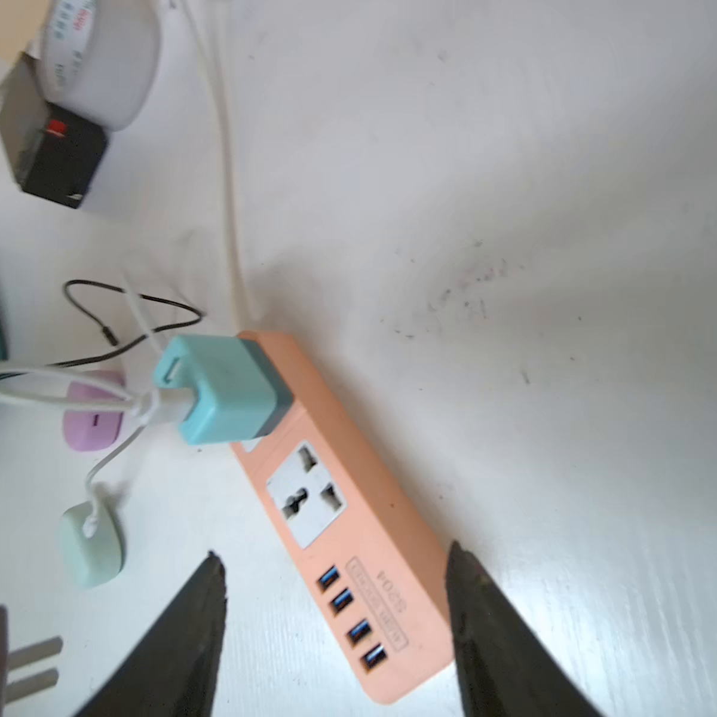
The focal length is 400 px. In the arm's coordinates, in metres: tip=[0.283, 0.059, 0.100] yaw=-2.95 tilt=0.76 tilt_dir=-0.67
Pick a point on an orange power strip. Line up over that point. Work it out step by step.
Orange power strip: pixel (376, 498)
Spot straight below the gripper: (447, 496)
Offset right in the picture ≈ -0.024 m
Offset up in the picture ≈ -0.001 m
Picture right, in the arm's axes = (cos(yaw), sin(yaw)) = (cos(-2.95), sin(-2.95)) = (-0.982, -0.190)
Picture up, in the arm's axes = (-sin(yaw), cos(yaw)) = (0.190, -0.982)
Move = offset right · picture right + offset up · picture up = -0.024 · (-0.982, -0.190) + (-0.001) · (0.190, -0.982) = (0.023, 0.006) m
Goal = tip + move = (0.283, 0.059) + (0.023, 0.006) = (0.306, 0.065) m
Distance to move = √(0.023² + 0.006²) = 0.024 m
Lined up before moving (within 0.02 m)? 0.024 ≥ 0.02, so no
